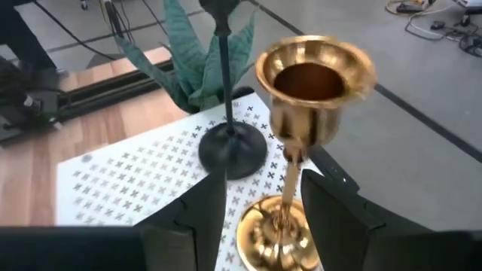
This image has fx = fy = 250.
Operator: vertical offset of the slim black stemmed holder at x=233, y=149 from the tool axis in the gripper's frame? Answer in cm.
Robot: The up/down offset of the slim black stemmed holder at x=233, y=149 from the tool axis, in the gripper's own frame, is 3.6 centimetres down.
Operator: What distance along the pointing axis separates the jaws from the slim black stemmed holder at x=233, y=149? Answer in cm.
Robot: The remaining forward travel before the fingers are even with the slim black stemmed holder at x=233, y=149 is 11.4 centimetres.
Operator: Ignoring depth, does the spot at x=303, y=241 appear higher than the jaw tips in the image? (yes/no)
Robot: No.
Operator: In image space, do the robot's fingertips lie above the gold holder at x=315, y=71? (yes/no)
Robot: No.
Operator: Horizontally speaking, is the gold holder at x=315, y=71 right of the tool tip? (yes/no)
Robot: Yes.
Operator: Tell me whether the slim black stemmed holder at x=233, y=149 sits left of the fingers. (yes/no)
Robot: Yes.
